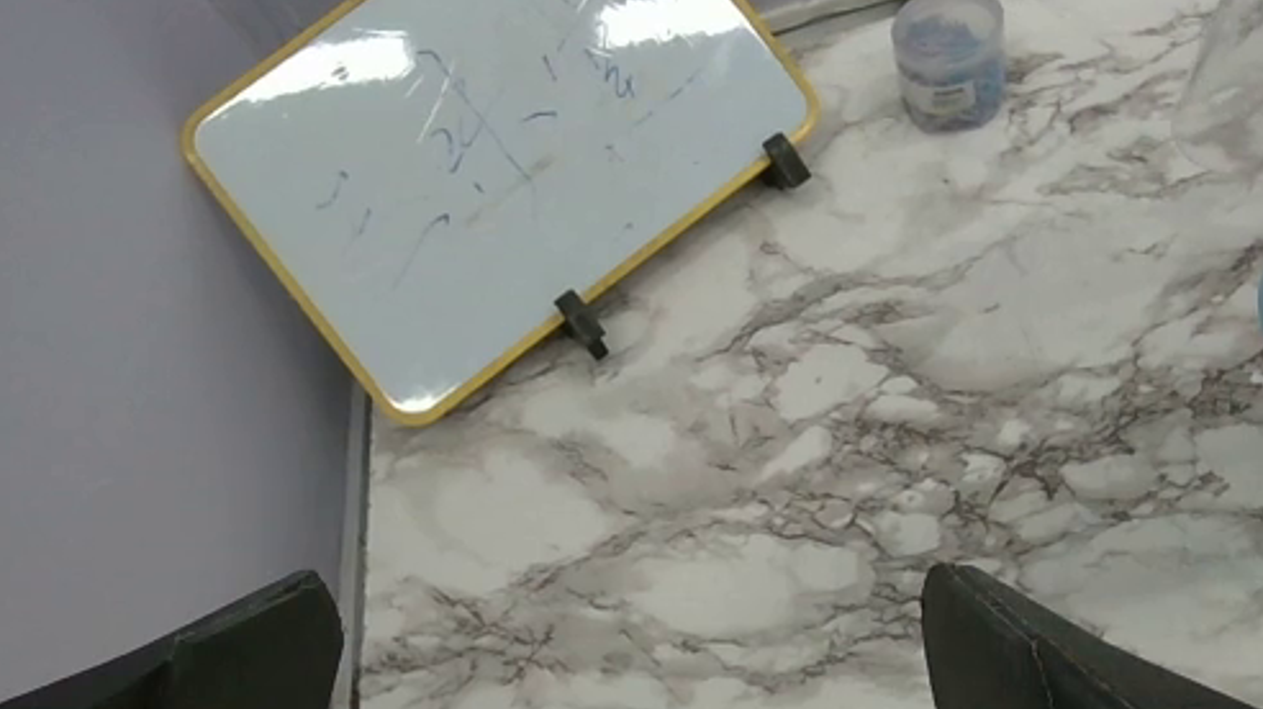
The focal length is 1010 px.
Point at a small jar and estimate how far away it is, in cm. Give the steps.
Pixel: (951, 26)
Edge pixels: (897, 60), (1002, 55)
Size in pixels = √((1002 − 897)² + (60 − 55)²) = 105 px
Actual size ≈ 5.5 cm
Depth = focal length × actual size ÷ size in pixels = 1010 × 5.5 ÷ 105 = 52.9 cm
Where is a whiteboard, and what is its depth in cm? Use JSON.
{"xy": [550, 88], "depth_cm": 55.5}
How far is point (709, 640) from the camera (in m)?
0.477
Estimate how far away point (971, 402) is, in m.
0.494
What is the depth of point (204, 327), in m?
0.525
